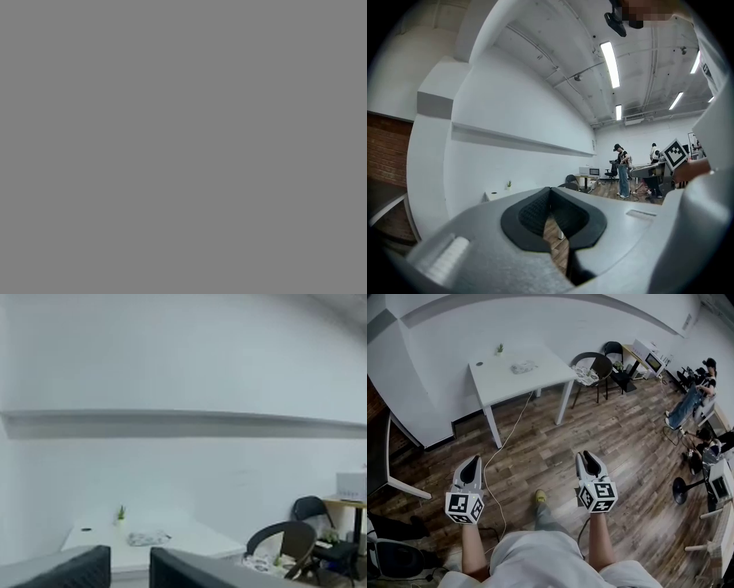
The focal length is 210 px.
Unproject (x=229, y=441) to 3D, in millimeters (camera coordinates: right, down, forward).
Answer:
(360, 0, 1651)

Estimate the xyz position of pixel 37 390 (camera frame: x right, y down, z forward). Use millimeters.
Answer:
(-853, -318, 1024)

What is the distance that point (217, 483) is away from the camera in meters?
1.560

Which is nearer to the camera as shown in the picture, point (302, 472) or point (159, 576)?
point (159, 576)

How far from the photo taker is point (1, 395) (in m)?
0.932

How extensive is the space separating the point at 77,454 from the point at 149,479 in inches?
19.97

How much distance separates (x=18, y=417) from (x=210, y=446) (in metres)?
1.377

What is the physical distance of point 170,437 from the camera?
1471mm

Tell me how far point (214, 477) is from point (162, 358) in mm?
922

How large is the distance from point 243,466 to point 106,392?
1159mm

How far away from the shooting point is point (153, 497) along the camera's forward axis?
1.367 meters

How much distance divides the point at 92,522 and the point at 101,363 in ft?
3.381

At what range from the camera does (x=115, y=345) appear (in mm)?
1250

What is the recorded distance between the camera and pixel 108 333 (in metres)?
1.246

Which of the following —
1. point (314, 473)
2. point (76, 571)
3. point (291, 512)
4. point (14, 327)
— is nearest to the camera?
point (76, 571)

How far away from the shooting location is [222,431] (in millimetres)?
1639

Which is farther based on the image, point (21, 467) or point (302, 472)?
point (302, 472)

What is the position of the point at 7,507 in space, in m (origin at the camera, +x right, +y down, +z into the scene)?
(-1.086, 0.431, 0.975)

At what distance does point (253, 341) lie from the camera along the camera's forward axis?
5.603 feet

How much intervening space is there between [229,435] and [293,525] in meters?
0.845

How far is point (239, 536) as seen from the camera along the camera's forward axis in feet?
5.185

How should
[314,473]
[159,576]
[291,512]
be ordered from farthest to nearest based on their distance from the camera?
[314,473], [291,512], [159,576]
